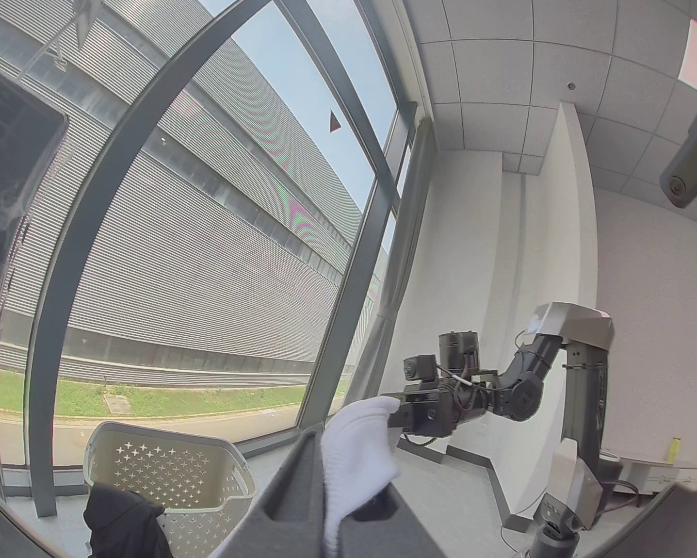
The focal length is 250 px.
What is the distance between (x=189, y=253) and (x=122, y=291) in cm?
24.7

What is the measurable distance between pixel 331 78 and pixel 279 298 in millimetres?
1222

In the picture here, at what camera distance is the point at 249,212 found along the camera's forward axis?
0.930m

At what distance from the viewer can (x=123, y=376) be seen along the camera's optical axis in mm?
531

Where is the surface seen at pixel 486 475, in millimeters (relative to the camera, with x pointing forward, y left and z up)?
(1542, -1146, -1542)

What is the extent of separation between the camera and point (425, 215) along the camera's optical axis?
235.5 cm

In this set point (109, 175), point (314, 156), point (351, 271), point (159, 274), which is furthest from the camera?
point (351, 271)

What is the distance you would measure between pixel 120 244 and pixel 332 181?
114.0 cm

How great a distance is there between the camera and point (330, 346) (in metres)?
1.591

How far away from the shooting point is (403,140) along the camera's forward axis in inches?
80.88

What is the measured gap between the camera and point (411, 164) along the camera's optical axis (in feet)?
7.102

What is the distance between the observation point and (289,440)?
4.031 ft

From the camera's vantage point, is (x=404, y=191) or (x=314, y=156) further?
(x=404, y=191)

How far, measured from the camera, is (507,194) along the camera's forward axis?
95.08 inches

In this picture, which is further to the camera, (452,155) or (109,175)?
(452,155)

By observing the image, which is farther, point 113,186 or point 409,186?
point 409,186

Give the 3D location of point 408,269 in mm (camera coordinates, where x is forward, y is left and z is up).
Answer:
(2062, -492, 79)

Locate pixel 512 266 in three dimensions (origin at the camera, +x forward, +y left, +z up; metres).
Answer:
(2.194, -1.566, 0.136)

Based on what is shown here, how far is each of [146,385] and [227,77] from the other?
3.588 ft

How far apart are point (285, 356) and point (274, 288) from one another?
0.399 metres

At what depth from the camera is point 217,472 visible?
52.6 centimetres

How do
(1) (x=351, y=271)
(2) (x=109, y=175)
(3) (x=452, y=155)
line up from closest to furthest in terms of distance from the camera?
(2) (x=109, y=175)
(1) (x=351, y=271)
(3) (x=452, y=155)

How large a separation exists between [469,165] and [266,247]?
91.52 inches
